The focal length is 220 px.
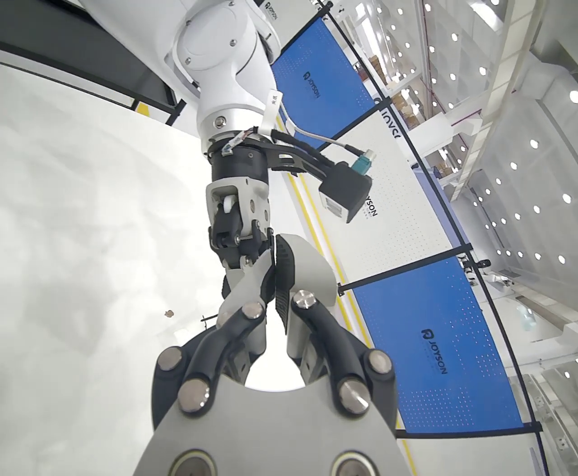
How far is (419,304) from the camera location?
1551 mm

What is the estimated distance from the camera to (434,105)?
4.183m

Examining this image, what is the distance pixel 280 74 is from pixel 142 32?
195.2 centimetres

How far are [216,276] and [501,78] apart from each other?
4367 millimetres

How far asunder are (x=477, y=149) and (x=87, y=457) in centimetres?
567.6

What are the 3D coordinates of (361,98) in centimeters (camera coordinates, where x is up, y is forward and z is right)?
(93.3, 147.6, 54.1)

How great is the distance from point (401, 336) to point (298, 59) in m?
2.273

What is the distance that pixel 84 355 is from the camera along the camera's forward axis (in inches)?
9.49

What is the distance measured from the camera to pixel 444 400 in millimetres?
1612

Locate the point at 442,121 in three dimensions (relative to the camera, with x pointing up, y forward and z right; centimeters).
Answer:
(182.1, 339.0, 256.5)

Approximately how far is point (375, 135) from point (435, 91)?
428.3cm

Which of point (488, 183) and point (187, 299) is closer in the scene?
point (187, 299)

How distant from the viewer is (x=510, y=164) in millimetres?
3594

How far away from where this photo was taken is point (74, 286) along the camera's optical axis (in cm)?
25.8

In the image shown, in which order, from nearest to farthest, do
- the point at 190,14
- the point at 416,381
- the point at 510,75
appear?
1. the point at 190,14
2. the point at 416,381
3. the point at 510,75

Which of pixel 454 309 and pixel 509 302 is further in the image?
pixel 509 302

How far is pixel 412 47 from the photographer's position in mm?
3878

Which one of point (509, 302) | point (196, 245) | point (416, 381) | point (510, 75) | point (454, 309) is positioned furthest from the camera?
point (509, 302)

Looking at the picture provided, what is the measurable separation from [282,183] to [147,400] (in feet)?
6.515

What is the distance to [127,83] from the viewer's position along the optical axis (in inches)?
24.35

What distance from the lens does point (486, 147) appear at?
3.931m

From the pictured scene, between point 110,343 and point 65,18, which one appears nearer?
point 110,343

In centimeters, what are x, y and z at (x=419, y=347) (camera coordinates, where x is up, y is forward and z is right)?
(-83.9, 160.9, 102.0)
